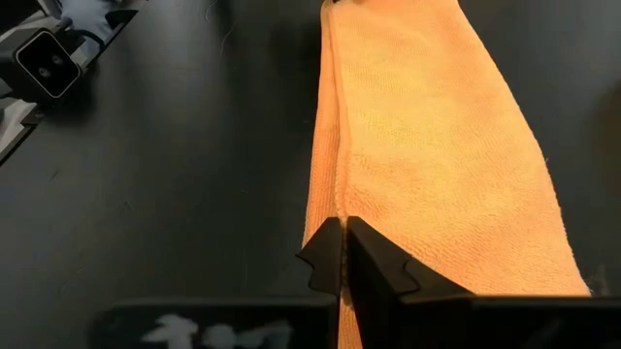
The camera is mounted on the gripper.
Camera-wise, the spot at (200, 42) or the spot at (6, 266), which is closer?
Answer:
The spot at (6, 266).
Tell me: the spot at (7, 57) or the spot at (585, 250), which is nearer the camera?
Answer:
The spot at (585, 250).
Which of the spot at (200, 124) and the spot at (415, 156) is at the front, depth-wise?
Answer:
The spot at (415, 156).
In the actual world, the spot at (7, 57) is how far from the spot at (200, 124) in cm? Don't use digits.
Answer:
Fifteen centimetres.
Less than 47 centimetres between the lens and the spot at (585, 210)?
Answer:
Yes.
